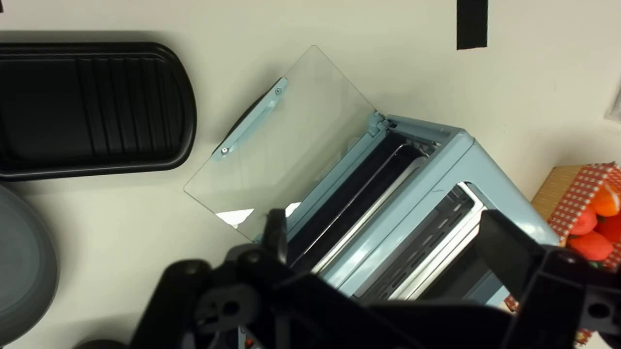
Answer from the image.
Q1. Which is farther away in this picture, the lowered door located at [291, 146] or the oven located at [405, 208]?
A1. The lowered door

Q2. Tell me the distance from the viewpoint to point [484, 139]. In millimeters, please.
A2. ~563 millimeters

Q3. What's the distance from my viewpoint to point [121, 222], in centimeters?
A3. ~48.0 centimeters

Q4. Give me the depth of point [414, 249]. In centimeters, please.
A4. ~38.1 centimeters

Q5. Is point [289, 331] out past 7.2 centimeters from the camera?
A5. Yes

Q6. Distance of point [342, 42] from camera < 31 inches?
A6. Yes

